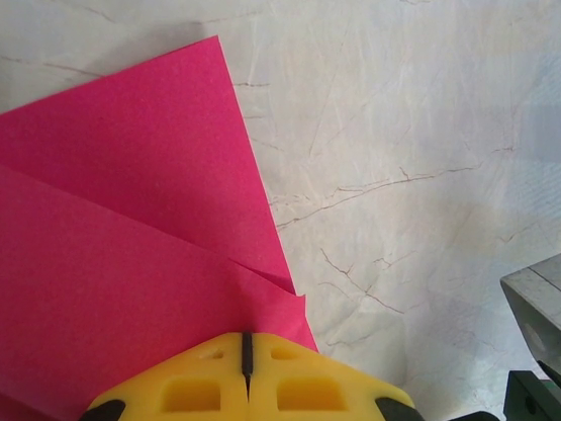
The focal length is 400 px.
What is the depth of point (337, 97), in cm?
10.1
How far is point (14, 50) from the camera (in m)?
0.055
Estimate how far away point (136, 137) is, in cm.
6.7
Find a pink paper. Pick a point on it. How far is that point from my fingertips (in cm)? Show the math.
Where the fingertips would meet: at (248, 356), depth ≈ 9.3 cm
Pink paper: at (59, 296), depth ≈ 6.3 cm
Ahead = object depth - fingertip depth = 6.3 - 9.3 = -3.0 cm
Right of the fingertips ≈ -3.0 cm
Down from the fingertips ≈ -2.1 cm
Distance = √(ahead² + right² + down²) = √((-3.0)² + (-3.0)² + (-2.1)²) = 4.7 cm
